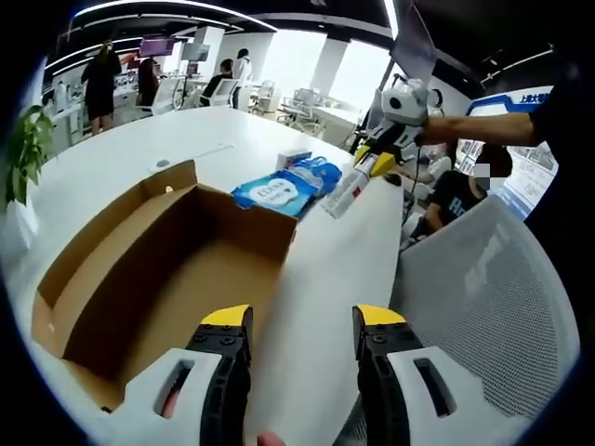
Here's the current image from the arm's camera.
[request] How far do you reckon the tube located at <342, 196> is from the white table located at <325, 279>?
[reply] 0.132 metres.
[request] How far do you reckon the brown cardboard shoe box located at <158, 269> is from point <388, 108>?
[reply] 0.433 metres.
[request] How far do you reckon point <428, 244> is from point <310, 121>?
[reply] 4.209 metres.
